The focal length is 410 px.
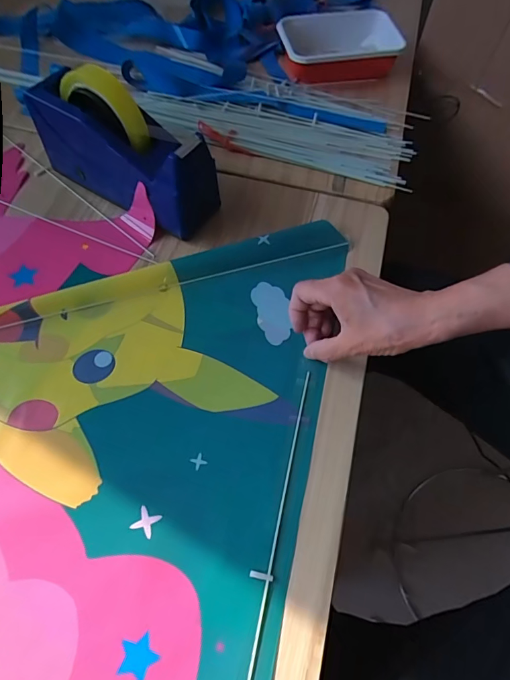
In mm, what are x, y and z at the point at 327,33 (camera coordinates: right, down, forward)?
(113, -482, 651)

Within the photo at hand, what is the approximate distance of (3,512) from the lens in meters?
0.321

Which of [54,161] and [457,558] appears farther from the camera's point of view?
[457,558]

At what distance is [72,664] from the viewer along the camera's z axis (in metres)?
0.279

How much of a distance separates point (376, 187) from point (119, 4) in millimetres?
553

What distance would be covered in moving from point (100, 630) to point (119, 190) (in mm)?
400

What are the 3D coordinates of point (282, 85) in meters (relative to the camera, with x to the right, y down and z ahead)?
(0.040, -0.363, 0.591)

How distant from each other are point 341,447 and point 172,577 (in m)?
0.166

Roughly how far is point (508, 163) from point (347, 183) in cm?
31.6

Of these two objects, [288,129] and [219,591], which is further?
[288,129]

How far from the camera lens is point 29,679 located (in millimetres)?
273

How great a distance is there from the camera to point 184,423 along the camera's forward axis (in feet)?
1.179

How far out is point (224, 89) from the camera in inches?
22.87

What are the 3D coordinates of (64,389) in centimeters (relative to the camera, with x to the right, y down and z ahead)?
(-17.1, 4.4, 37.2)

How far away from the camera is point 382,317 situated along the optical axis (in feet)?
1.052

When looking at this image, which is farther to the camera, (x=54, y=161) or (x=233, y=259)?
(x=54, y=161)

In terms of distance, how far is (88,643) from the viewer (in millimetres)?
285

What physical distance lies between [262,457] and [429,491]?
2.021ft

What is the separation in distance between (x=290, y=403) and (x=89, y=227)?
28.9 centimetres

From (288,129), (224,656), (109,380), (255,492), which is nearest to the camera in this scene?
(224,656)

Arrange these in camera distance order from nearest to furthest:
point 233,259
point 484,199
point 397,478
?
point 233,259, point 484,199, point 397,478

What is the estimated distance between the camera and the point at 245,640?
288 millimetres

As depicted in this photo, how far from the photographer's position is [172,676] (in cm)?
27.6
